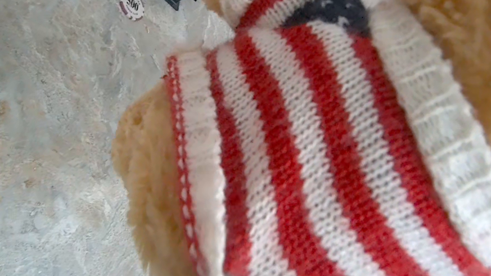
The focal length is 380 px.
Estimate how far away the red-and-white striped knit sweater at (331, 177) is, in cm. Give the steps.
Real span ≈ 7.5 cm
Edges: (190, 249), (471, 108)
Span in the image = √((471 - 190)² + (249 - 108)²) = 314 px
Depth = focal length · real span / span in the image = 380 · 7.5 / 314 = 9.1 cm
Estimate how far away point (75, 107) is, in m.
0.380
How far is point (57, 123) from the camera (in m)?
0.359
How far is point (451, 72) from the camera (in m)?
0.096
